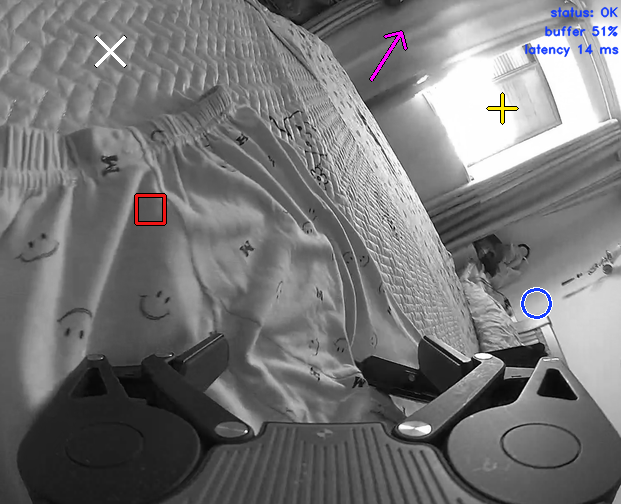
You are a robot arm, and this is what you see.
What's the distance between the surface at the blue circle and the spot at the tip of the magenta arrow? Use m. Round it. 2.2 meters
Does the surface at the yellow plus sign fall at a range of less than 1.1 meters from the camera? No
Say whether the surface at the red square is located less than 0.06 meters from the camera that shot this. No
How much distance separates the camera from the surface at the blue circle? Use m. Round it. 2.0 meters
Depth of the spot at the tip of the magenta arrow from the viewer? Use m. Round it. 1.6 meters
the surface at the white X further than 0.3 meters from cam No
